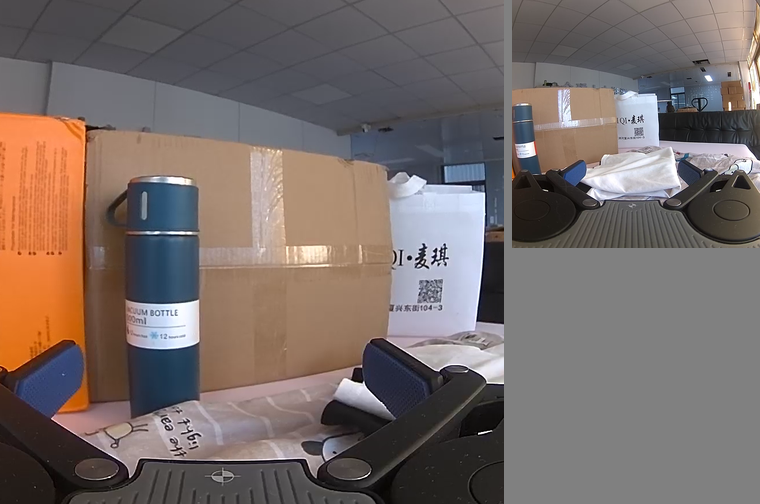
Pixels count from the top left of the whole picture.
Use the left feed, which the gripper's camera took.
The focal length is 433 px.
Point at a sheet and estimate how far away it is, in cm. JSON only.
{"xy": [252, 424], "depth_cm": 33.9}
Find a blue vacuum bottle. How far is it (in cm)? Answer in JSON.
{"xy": [163, 297], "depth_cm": 35.3}
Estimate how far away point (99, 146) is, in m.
0.417
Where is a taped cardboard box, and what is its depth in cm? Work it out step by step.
Location: (281, 268)
Endpoints: (238, 143), (240, 385)
Apparent span = sqrt((240 - 238)^2 + (385 - 143)^2) = 242 px
True span: about 27.7 cm
Depth = focal length * true span / apparent span = 433 * 27.7 / 242 = 49.6 cm
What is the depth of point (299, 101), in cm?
490.8
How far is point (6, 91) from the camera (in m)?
3.437
